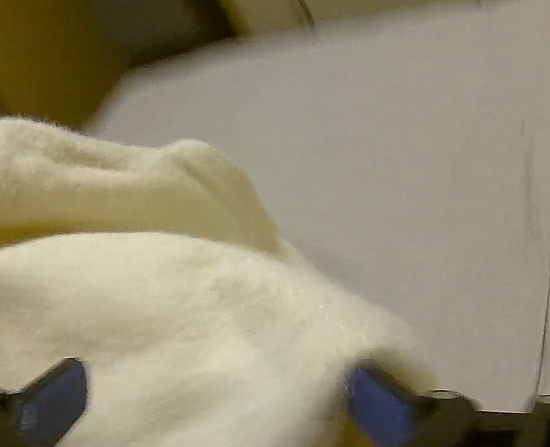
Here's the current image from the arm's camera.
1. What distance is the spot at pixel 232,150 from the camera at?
Roughly 96.9 centimetres.
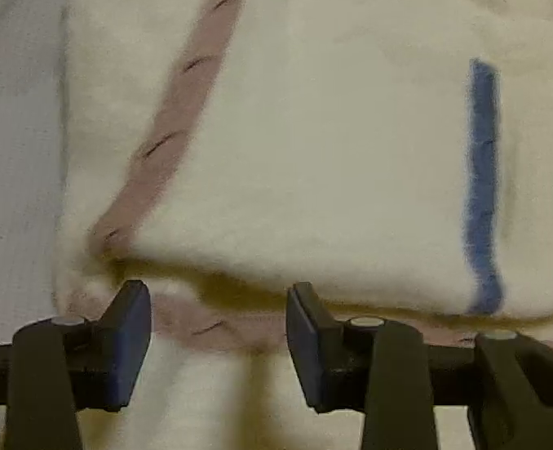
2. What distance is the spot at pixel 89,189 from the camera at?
Roughly 18.9 centimetres.
